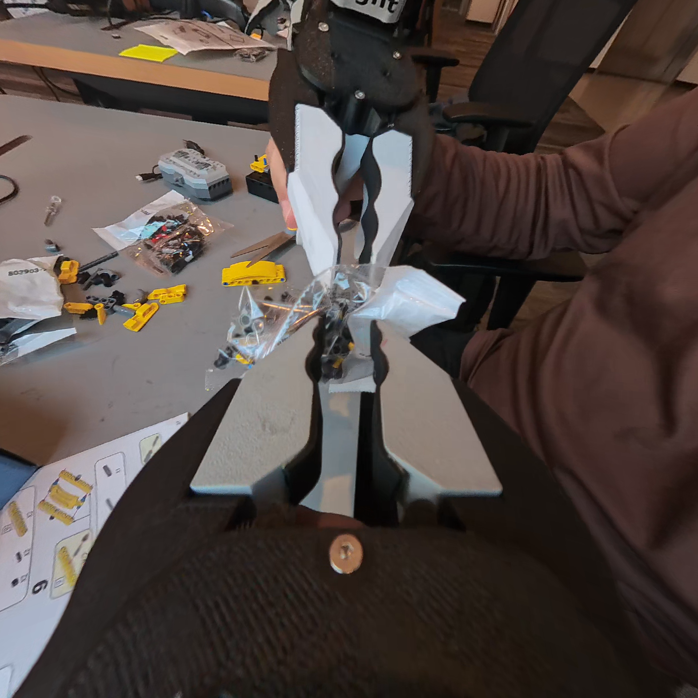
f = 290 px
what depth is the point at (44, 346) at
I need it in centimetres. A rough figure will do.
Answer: 27 centimetres.
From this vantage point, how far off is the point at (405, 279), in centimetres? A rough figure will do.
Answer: 14 centimetres.
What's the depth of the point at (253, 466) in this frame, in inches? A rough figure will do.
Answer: 3 inches.
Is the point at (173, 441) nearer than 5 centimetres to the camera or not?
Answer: No.
